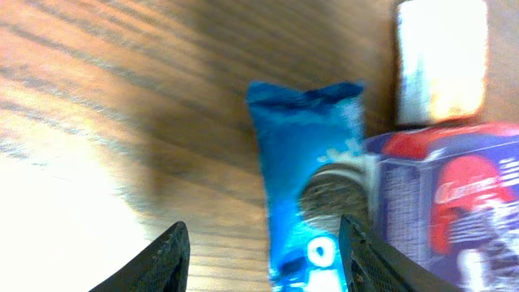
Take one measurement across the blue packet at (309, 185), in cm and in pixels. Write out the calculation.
Physical size ≈ 4.9 cm
Edge pixels: (265, 187), (360, 184)
Size in pixels = √((360 - 265)² + (187 - 184)²) = 95 px
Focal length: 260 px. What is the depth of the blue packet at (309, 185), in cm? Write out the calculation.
Depth = focal length · physical size / size in pixels = 260 · 4.9 / 95 = 13.4 cm
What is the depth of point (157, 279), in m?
0.067
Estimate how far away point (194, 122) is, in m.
0.128
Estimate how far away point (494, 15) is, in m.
0.216
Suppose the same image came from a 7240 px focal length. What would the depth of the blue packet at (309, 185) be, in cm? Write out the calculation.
Depth = focal length · physical size / size in pixels = 7240 · 4.9 / 95 = 373.4 cm
